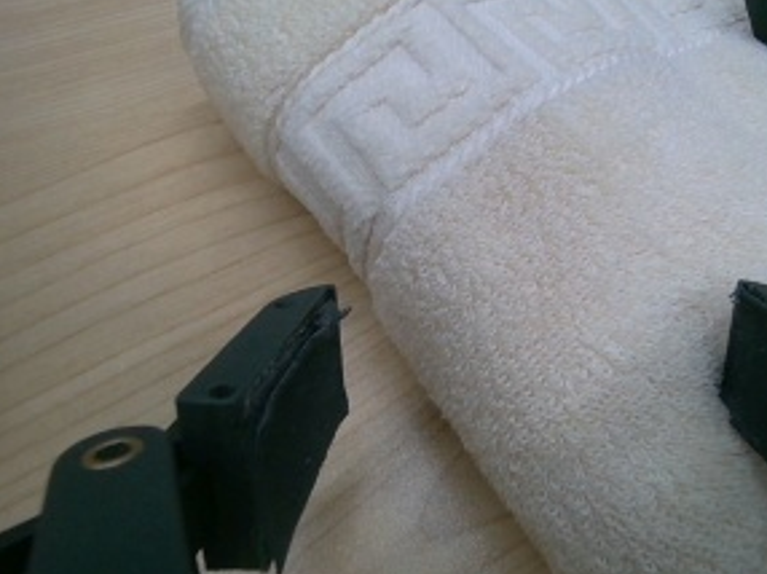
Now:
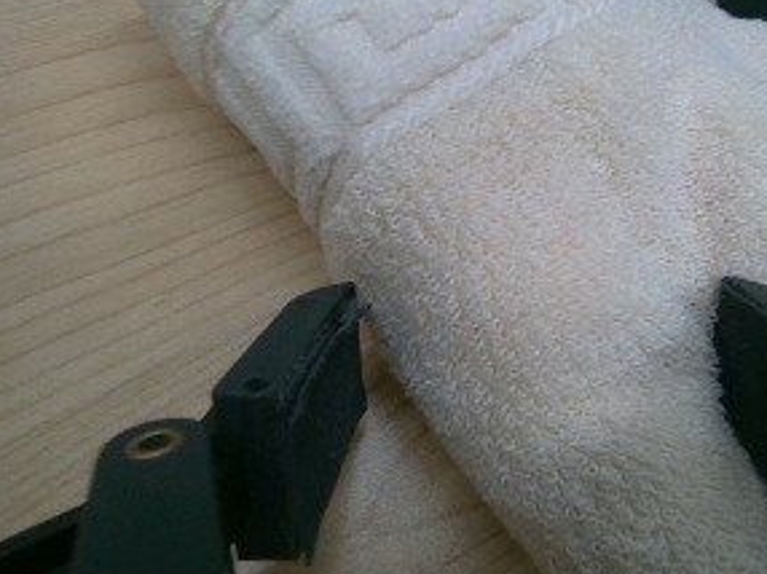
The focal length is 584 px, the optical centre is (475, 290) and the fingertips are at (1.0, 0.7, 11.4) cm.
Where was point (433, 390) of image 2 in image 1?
[458, 414]
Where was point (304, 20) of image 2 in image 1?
[345, 108]
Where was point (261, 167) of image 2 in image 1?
[315, 227]
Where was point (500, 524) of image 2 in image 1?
[522, 531]
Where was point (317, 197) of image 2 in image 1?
[363, 252]
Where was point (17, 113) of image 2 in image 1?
[116, 193]
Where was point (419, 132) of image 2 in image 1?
[439, 192]
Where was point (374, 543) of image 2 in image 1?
[424, 547]
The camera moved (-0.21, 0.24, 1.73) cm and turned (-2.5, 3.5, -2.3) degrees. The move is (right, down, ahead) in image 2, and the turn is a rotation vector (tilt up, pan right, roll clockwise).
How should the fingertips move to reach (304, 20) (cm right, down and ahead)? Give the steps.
Match in image 1: (345, 108)
Lens distortion: small
With the camera's turn undone = (345, 108) rotated by (2.5, -3.5, 2.3) degrees = (313, 71)
Disparity in y = 71 − 20 = 51 px
Pixels from centre = 71 − 290 = -219 px
Depth = (focal length × move down − pixels from centre × move ahead) ÷ disparity = (584 × 0.24 − (-219) × 1.73) ÷ 51 = (140.16 − (-378.87)) ÷ 51 = 519.03 ÷ 51 = 10.2 cm
Right of the camera = (x − centre x) × depth ÷ focal length = (304 − 475) × 10.2 ÷ 584 = -3.0 cm
Down from the camera = (y − centre y) × depth ÷ focal length = (20 − 290) × 10.2 ÷ 584 = -4.7 cm
From the fingertips = (right, down, depth) − fingertips = (-3.0, -4.7, 10.2) − (1.0, 0.7, 11.4) = (-4.0, -5.4, -1.2) cm
Between the fingers? no
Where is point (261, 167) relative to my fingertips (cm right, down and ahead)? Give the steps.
Match in image 1: (315, 227)
Lens distortion: small
With the camera's turn undone = (315, 227) rotated by (2.5, -3.5, 2.3) degrees = (278, 192)
Disparity in y = 192 − 167 = 25 px
Pixels from centre = 192 − 290 = -98 px
Depth = (focal length × move down − pixels from centre × move ahead) ÷ disparity = (584 × 0.24 − (-98) × 1.73) ÷ 25 = (140.16 − (-169.54)) ÷ 25 = 309.7 ÷ 25 = 12.4 cm
Right of the camera = (x − centre x) × depth ÷ focal length = (261 − 475) × 12.4 ÷ 584 = -4.5 cm
Down from the camera = (y − centre y) × depth ÷ focal length = (167 − 290) × 12.4 ÷ 584 = -2.6 cm
From the fingertips = (right, down, depth) − fingertips = (-4.5, -2.6, 12.4) − (1.0, 0.7, 11.4) = (-5.5, -3.3, 1.0) cm
Between the fingers? no
